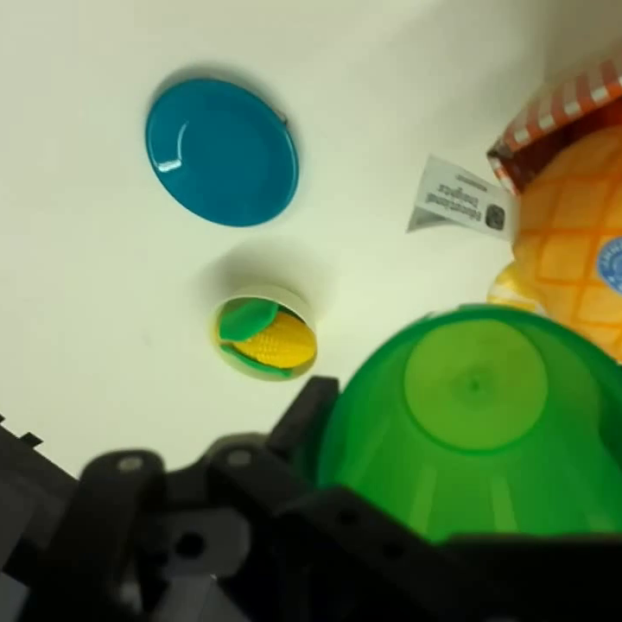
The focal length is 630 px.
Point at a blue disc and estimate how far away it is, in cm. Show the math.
Position in the image: (220, 148)
Opposite edges: (163, 93), (281, 211)
Apparent size = √((281 − 163)² + (211 − 93)²) = 167 px
Physical size ≈ 9.9 cm
Depth = focal length × physical size / apparent size = 630 × 9.9 / 167 = 37.3 cm
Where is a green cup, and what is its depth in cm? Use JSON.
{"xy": [492, 437], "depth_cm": 18.2}
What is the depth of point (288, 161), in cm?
38.9
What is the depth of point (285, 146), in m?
0.384
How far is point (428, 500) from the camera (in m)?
0.178
